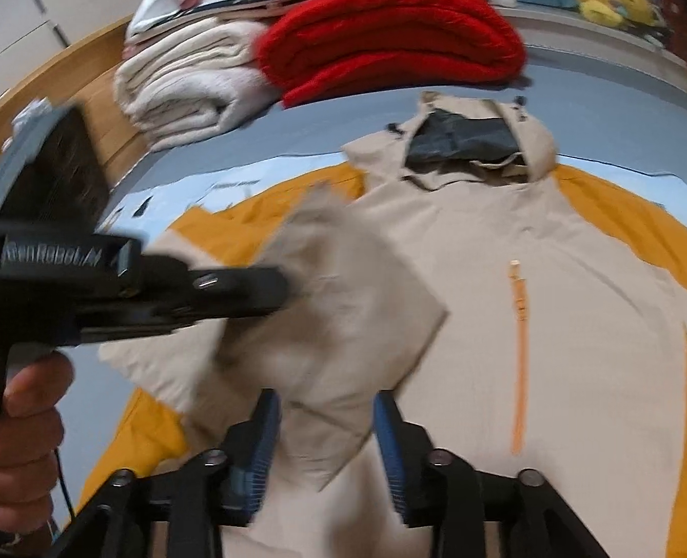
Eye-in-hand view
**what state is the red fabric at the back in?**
Folded

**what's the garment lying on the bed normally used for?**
It's a jacket, worn over other clothes to keep off wind and cold.

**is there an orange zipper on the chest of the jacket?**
Yes, there's an orange zipper on the chest.

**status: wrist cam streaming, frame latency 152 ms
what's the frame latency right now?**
152 ms

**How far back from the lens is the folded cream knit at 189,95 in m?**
0.665 meters

